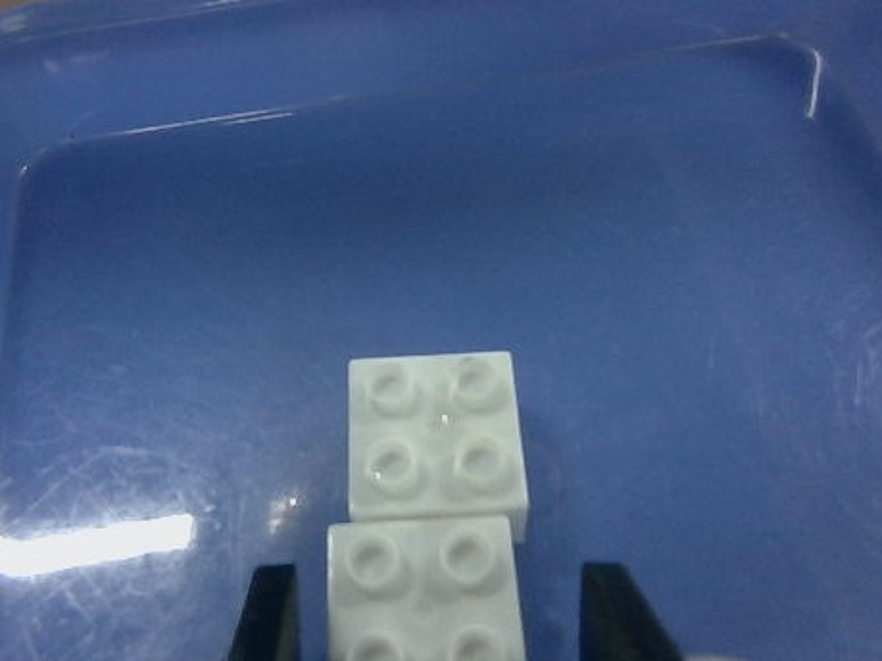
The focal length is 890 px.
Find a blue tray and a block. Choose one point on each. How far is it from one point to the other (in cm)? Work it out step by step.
Blue tray: at (661, 156), depth ≈ 22.6 cm
Block: at (421, 590), depth ≈ 15.0 cm
Gap in the image plane ≈ 10.6 cm
Depth gap = 22.6 - 15.0 = 7.6 cm
Straight-line distance = √(gap in the image plane² + depth gap²) = √(10.6² + 7.6²) = 13.0 cm
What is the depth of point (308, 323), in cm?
20.5
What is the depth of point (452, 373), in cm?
17.1
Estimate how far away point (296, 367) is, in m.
0.199
